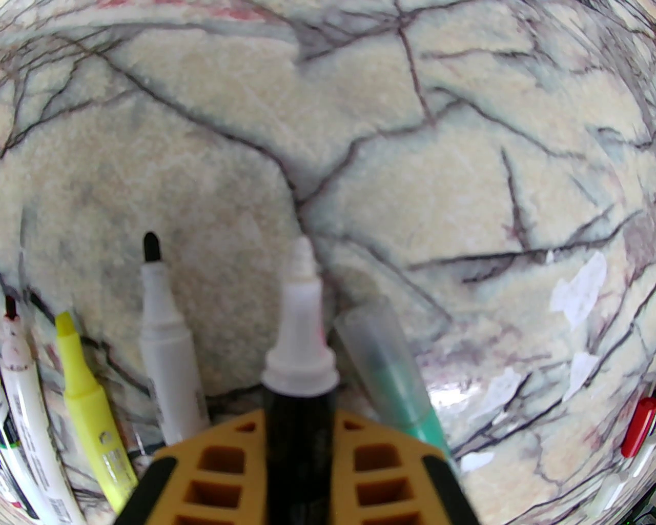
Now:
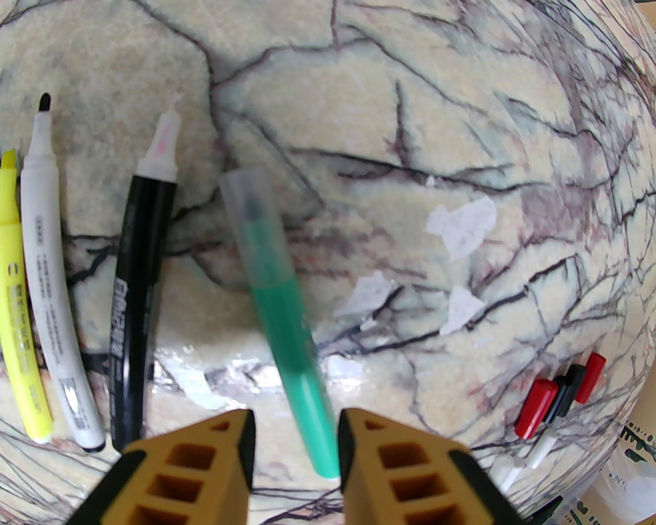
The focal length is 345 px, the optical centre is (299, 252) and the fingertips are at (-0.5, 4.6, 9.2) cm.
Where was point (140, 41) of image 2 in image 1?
[186, 157]
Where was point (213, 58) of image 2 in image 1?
[289, 167]
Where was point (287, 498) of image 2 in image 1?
out of view
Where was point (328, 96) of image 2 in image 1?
[437, 189]
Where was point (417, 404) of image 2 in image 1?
[540, 466]
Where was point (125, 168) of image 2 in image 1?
[214, 324]
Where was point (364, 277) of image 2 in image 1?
[495, 377]
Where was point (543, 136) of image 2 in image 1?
[630, 158]
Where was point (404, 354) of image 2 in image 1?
[531, 431]
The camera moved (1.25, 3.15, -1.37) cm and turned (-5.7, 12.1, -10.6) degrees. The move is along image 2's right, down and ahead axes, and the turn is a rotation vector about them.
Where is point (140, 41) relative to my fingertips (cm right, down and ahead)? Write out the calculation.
Same point in image 1: (186, 157)
Lens distortion: too large to triangulate
Estimated depth ≈ 8.9 cm
Right of the camera ≈ -5.4 cm
Down from the camera ≈ -7.2 cm
Offset = (right, down, depth) − fingertips = (-5.4, -7.2, 8.9) − (-0.5, 4.6, 9.2) = (-4.9, -11.8, -0.3) cm
Between the fingers? no
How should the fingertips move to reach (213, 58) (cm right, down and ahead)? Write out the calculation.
Same point in image 1: (289, 167)
Lens distortion: too large to triangulate
Estimated depth ≈ 9.6 cm
Right of the camera ≈ -2.8 cm
Down from the camera ≈ -6.3 cm
Offset = (right, down, depth) − fingertips = (-2.8, -6.3, 9.6) − (-0.5, 4.6, 9.2) = (-2.3, -10.9, 0.4) cm
Between the fingers? no
